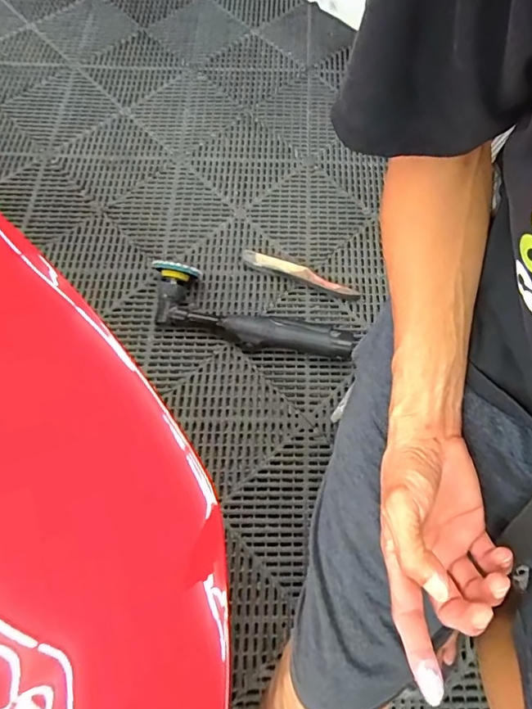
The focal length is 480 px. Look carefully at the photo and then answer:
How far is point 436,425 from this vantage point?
36.6 centimetres

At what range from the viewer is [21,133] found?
1.081 metres

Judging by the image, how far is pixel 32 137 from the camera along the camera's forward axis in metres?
1.079

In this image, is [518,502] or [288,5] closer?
[518,502]

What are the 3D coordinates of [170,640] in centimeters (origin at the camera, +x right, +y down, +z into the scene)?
(-15.0, 47.4, 90.1)

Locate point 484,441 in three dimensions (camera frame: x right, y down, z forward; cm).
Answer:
(18.6, 7.1, 39.3)

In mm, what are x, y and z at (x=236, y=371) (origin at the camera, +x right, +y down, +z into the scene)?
(-46, 22, 866)

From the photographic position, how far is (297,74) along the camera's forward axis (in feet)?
3.554

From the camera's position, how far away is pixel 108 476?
0.983 m

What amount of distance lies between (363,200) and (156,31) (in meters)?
0.721

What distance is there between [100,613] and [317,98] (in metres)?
1.118

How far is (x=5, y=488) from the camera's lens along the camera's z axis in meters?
0.910

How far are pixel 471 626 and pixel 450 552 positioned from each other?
0.059 metres

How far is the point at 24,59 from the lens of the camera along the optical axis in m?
1.164

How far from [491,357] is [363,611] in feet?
0.738

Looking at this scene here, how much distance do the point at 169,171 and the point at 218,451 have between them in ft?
1.948

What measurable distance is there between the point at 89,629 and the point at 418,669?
2.330 ft

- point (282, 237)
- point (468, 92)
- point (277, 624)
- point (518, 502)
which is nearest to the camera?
point (468, 92)

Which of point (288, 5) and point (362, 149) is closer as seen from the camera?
point (362, 149)

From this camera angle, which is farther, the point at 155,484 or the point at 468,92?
the point at 155,484

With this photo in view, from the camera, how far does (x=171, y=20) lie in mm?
1181

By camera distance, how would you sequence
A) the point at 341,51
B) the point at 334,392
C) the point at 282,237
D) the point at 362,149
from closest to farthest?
the point at 362,149
the point at 334,392
the point at 282,237
the point at 341,51

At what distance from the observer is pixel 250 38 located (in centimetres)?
113.4
